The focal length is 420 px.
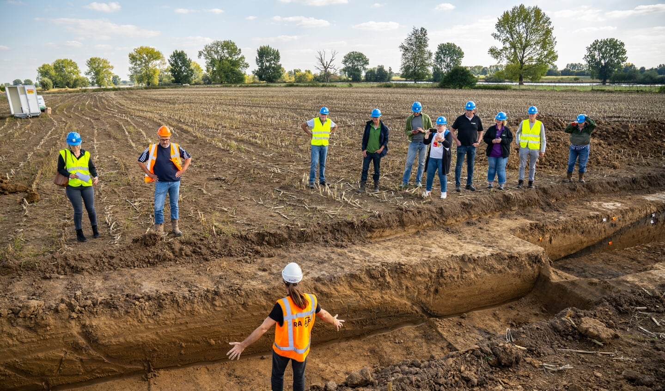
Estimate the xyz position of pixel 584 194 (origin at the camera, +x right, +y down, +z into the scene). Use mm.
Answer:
(6446, -24, 10633)

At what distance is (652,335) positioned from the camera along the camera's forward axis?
5359 millimetres

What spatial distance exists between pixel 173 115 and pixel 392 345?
2099 cm

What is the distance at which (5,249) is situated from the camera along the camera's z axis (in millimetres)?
6520

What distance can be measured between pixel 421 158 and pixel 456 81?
139 feet

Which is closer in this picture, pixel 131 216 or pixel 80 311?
pixel 80 311

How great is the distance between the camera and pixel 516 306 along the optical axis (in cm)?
754

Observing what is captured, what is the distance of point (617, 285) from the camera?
6.77 metres

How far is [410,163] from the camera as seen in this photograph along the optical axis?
983 cm

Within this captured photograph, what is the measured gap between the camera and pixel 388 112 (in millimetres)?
24047

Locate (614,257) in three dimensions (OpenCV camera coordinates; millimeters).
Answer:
(6201, 1360, 9141)

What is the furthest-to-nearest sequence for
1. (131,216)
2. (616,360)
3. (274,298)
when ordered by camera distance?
(131,216)
(274,298)
(616,360)

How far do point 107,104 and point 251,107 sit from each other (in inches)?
522

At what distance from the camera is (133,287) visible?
5.99 meters

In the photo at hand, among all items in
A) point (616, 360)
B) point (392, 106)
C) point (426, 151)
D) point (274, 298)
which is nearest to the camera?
point (616, 360)

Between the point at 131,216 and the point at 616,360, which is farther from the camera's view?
the point at 131,216

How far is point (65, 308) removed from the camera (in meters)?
5.49

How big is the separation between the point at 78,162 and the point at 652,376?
8173 mm

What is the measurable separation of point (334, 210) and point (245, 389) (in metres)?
4.05

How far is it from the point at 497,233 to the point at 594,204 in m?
3.50

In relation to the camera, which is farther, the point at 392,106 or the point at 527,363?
the point at 392,106

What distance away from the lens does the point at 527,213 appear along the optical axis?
31.3ft

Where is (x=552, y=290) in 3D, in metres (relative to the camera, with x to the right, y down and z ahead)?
(3.92, 1.69, 7.43)
